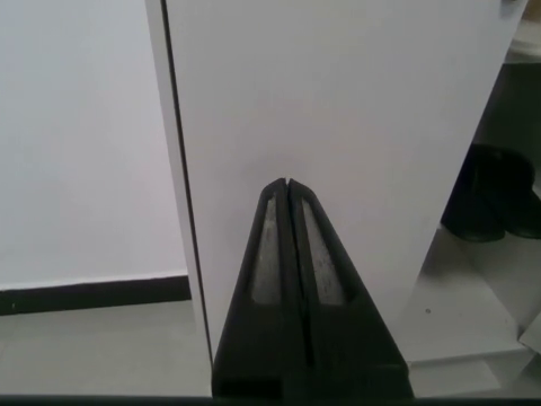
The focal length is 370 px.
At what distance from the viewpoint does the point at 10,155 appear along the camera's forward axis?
507 mm

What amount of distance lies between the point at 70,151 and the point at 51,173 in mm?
50

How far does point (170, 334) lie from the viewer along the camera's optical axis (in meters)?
0.669

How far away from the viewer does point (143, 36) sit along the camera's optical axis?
44.4 cm

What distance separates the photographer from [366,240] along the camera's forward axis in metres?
0.344

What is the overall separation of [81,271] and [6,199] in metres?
0.178

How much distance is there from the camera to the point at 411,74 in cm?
25.3

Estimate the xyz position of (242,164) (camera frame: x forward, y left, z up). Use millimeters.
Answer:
(267, 21, 28)

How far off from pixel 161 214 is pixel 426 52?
0.474 metres

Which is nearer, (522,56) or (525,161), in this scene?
(522,56)

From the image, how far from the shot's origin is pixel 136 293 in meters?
0.688

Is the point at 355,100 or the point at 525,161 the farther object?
the point at 525,161

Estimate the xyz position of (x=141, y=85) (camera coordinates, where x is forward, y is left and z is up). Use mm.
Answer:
(479, 170, 154)

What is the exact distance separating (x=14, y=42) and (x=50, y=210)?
0.252m

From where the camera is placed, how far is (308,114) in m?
0.255

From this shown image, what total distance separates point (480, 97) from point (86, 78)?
1.440ft

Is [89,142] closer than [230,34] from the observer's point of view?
No

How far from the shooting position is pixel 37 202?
55.9 cm

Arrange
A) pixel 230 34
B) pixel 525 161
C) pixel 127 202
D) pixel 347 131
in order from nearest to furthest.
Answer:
1. pixel 230 34
2. pixel 347 131
3. pixel 525 161
4. pixel 127 202

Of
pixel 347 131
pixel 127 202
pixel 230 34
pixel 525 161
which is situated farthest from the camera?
pixel 127 202

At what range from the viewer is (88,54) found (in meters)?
0.448

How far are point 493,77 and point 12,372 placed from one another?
783 millimetres

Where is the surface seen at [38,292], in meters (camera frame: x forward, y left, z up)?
(0.655, 0.425, -0.164)
